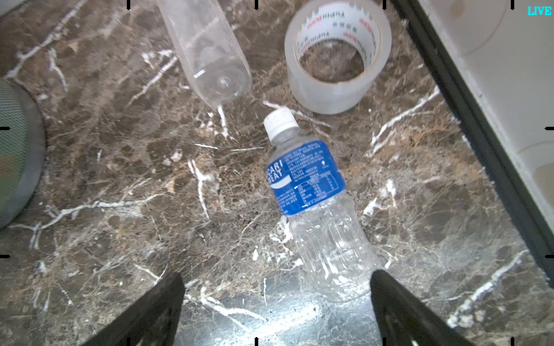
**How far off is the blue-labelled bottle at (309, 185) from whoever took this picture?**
Roughly 0.154 meters.

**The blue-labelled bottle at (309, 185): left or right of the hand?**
Right.

